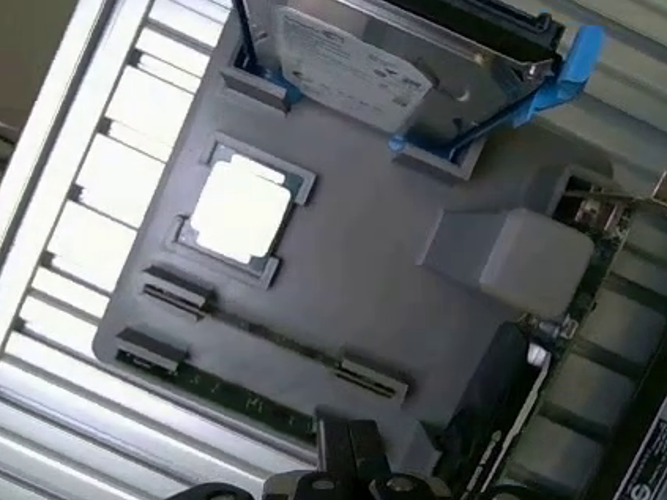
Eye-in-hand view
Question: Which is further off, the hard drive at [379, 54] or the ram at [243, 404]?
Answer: The ram

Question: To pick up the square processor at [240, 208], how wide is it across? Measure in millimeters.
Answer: About 43 mm

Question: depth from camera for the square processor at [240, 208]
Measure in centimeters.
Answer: About 31.2 cm

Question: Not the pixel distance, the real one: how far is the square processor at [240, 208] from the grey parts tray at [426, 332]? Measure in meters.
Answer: About 0.117 m

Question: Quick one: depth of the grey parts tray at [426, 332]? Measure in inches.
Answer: About 12.9 in

